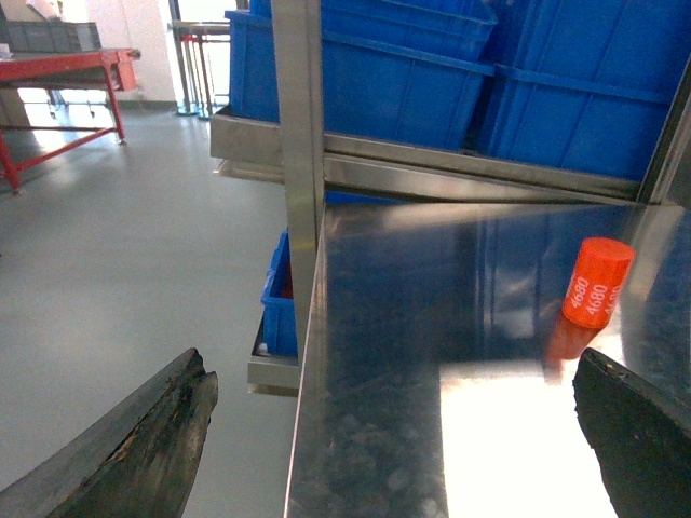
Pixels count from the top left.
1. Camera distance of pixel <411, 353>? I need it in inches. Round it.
16 inches
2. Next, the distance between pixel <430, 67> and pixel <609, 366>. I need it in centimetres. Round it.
76 centimetres
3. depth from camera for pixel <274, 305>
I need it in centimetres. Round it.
96 centimetres
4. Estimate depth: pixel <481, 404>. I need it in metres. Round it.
0.35 metres
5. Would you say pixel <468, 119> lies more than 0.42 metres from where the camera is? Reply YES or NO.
YES
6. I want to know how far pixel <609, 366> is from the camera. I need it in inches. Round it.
4 inches
